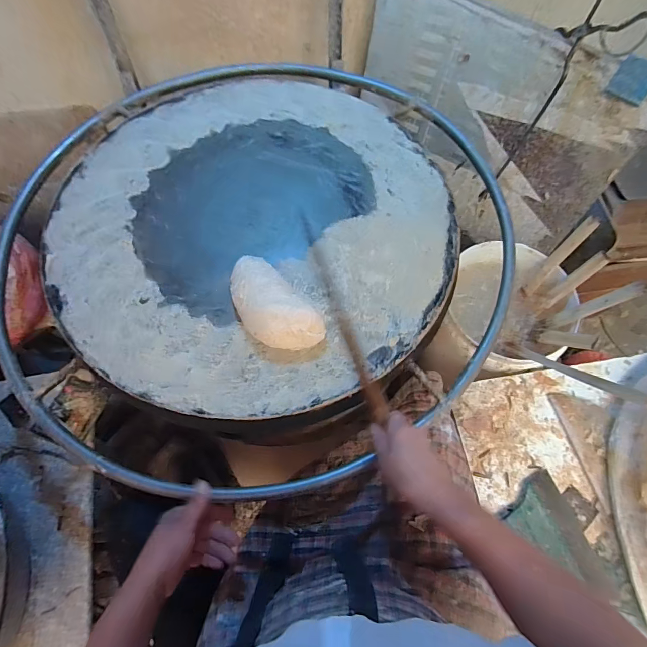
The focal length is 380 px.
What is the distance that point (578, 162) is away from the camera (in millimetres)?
819

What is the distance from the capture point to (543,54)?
75.1 centimetres

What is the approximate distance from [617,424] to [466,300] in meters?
0.368

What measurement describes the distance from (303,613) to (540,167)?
95.8cm

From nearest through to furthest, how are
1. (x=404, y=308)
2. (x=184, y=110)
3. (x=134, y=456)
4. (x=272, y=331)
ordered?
(x=272, y=331) → (x=404, y=308) → (x=184, y=110) → (x=134, y=456)

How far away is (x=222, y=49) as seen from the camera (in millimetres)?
915

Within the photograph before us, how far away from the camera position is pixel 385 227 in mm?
624

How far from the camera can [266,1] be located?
859 millimetres

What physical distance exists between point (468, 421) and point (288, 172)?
532 millimetres

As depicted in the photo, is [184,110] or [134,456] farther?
[134,456]

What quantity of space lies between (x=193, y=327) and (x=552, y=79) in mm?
798

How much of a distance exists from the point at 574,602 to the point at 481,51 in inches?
36.90

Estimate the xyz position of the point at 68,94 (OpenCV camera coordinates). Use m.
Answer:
(-0.561, -0.495, 0.932)

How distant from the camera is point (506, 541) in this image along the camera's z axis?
33.9 centimetres

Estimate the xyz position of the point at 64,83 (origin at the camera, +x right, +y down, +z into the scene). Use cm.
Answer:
(-55.9, -51.0, 91.7)

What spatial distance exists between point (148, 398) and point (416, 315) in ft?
1.265

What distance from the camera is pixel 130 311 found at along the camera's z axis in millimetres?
562

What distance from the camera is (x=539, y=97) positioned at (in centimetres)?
79.0

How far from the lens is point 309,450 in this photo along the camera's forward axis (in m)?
0.980

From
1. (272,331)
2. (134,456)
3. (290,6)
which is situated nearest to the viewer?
(272,331)

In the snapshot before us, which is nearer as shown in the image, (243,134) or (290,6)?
(243,134)

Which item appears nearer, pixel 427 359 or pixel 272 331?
pixel 272 331

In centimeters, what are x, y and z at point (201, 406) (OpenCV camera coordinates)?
(-16.0, 11.3, 50.0)
